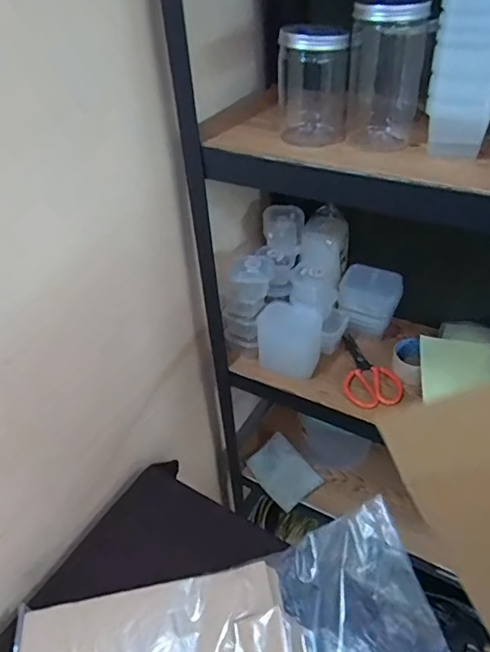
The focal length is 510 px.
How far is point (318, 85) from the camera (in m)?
0.658
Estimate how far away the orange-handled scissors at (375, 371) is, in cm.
99.3
